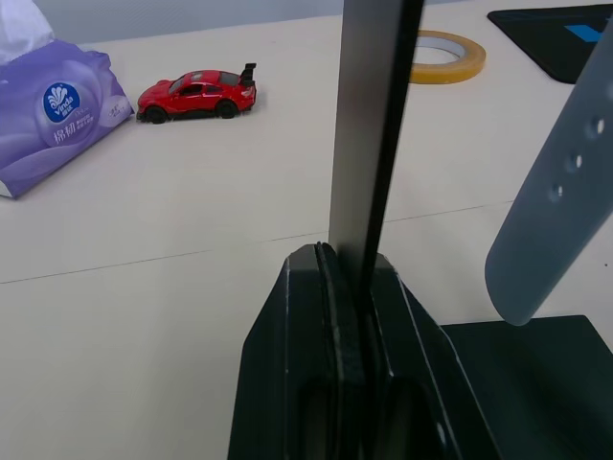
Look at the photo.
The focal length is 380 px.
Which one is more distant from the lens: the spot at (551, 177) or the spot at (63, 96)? spot at (63, 96)
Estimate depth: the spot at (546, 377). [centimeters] 13.7
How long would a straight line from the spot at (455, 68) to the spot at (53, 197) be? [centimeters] 33.5
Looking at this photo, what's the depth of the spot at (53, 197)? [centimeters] 24.4
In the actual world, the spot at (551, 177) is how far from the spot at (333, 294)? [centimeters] 6.6
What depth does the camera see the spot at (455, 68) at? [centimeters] 33.1
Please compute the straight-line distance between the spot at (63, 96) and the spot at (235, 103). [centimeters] 11.9
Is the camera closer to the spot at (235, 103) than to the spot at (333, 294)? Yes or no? no
